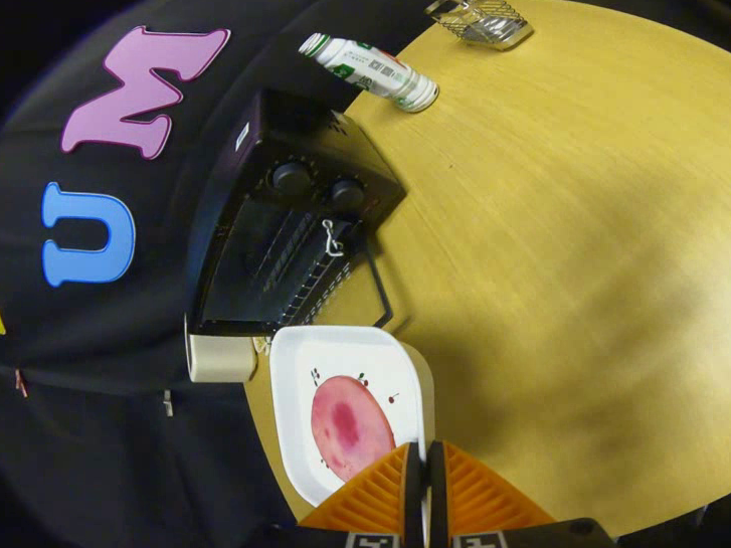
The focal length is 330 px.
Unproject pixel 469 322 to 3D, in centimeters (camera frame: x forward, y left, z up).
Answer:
(29.2, -9.6, -5.1)

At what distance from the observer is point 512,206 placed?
0.267 m

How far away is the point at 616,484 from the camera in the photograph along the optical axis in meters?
0.149

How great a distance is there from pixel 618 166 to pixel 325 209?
0.932ft

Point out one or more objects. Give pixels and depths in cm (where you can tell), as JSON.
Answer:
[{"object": "food", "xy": [350, 427]}, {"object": "wooden counter", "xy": [634, 269], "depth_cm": 17.9}, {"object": "black toaster oven", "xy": [283, 219]}, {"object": "white square plate", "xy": [303, 360]}]

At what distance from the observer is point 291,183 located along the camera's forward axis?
28.9 centimetres

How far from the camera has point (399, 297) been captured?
36.3cm

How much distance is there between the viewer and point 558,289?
0.745 ft

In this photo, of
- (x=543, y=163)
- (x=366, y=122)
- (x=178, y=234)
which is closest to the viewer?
(x=543, y=163)

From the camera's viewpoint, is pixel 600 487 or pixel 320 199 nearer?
pixel 600 487

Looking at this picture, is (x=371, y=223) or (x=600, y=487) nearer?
(x=600, y=487)

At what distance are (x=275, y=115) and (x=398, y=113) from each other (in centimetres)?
18.9

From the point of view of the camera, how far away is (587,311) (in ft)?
0.673

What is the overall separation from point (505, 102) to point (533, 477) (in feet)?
1.405

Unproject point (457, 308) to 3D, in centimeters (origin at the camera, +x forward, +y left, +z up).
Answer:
(30.5, -8.7, -3.7)

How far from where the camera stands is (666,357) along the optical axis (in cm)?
15.0

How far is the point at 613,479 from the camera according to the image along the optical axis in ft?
0.501

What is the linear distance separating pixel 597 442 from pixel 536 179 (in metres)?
0.263
